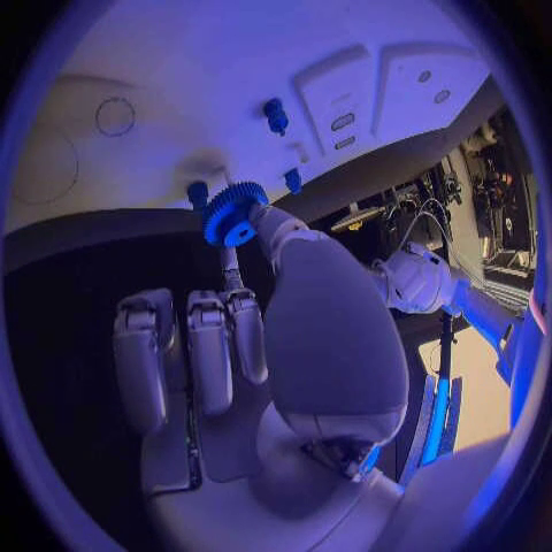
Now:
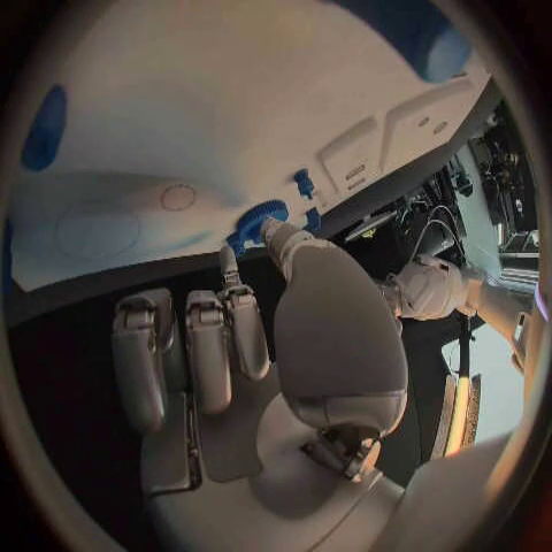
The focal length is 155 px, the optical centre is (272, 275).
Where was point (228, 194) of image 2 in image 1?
[177, 119]
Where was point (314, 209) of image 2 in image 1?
[294, 171]
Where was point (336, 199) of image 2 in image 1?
[320, 161]
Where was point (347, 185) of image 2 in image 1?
[334, 141]
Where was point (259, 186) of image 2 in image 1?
[217, 113]
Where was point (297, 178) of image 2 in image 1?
[267, 109]
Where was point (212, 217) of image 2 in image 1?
[161, 153]
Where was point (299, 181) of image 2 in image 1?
[270, 112]
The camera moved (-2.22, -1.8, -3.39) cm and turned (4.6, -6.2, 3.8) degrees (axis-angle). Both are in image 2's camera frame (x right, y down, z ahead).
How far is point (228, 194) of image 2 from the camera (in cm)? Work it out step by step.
Same point in image 1: (177, 119)
Lens distortion: too large to triangulate
Estimated depth ~ 11.4 cm
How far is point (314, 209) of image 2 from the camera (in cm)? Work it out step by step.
Same point in image 1: (294, 171)
Lens distortion: too large to triangulate
Estimated depth ~ 22.5 cm
